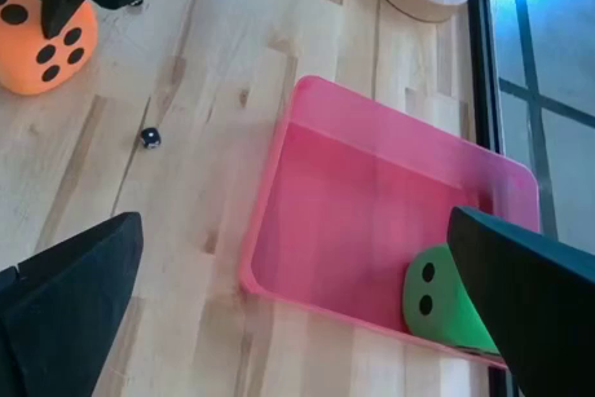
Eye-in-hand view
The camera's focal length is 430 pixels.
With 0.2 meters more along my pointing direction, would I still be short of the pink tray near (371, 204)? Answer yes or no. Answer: yes
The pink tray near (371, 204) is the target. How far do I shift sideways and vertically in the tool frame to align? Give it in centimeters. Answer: It's 9.1 centimeters right and 12.9 centimeters down in the gripper's frame.
